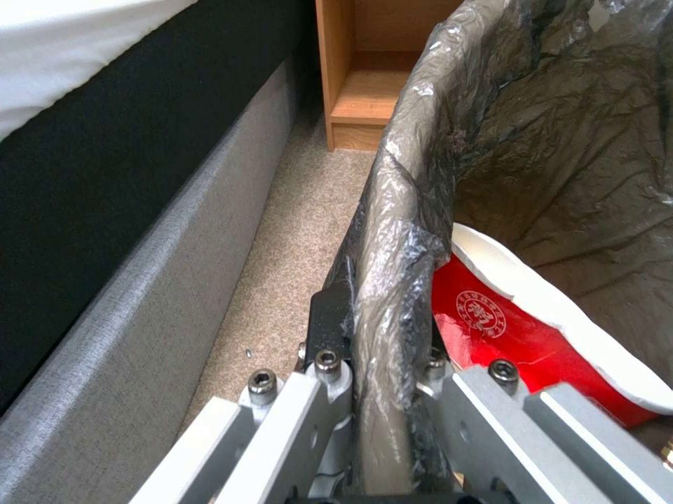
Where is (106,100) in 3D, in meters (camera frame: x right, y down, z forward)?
(-0.215, -0.109, 0.318)

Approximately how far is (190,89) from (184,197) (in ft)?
0.33

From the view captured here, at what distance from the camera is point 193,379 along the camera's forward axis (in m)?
0.47

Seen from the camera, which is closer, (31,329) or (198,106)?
(31,329)

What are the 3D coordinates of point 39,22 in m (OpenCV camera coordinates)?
(-0.218, -0.129, 0.251)

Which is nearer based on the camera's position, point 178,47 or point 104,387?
point 104,387

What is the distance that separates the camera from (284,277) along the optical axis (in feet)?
1.94

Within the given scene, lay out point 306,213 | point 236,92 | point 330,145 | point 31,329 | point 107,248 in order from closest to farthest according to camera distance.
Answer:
point 31,329, point 107,248, point 236,92, point 306,213, point 330,145

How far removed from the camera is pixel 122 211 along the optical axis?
35.4cm

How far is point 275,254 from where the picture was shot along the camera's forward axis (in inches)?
24.44

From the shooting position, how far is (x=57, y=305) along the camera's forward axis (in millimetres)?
304

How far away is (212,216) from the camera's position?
1.588 ft

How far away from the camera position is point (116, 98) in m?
0.33

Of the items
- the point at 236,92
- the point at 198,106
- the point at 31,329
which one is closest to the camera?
the point at 31,329

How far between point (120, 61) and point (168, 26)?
0.238 feet

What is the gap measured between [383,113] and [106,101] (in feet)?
1.82

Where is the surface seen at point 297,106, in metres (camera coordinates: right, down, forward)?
(-0.092, -0.275, 0.844)

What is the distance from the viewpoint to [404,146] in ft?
0.44

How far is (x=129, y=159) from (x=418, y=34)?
2.674ft

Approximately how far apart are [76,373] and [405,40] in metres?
0.93

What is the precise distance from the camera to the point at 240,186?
1.846 ft

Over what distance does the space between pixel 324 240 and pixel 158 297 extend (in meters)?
0.31

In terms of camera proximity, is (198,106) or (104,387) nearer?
(104,387)
